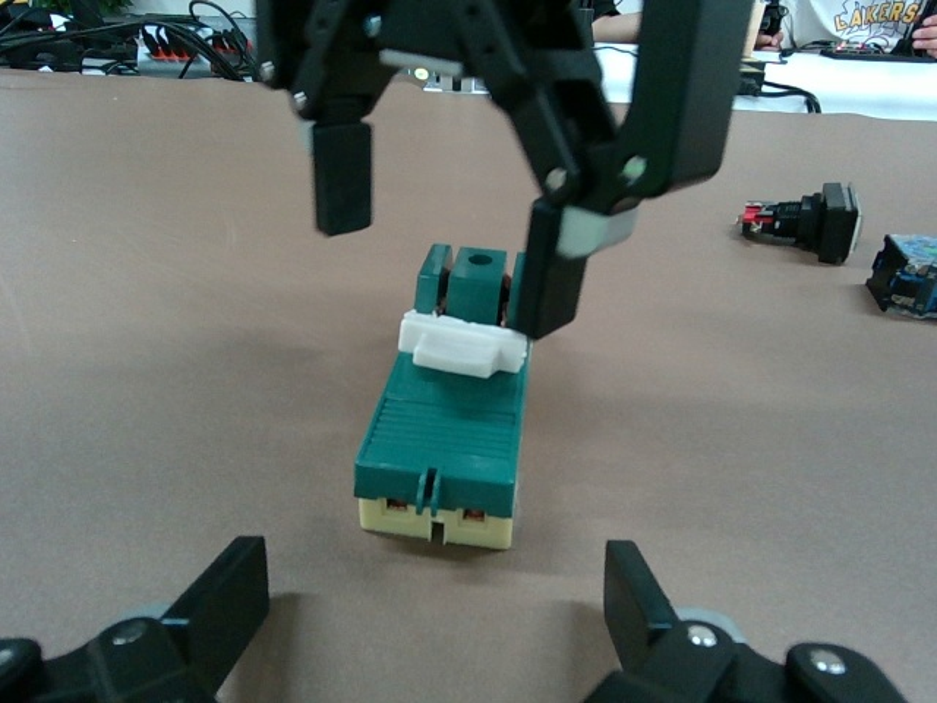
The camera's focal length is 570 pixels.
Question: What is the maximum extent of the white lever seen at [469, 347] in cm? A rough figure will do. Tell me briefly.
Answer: Best guess, 4 cm.

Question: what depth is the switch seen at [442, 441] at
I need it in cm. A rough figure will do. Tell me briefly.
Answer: About 16 cm from the camera.

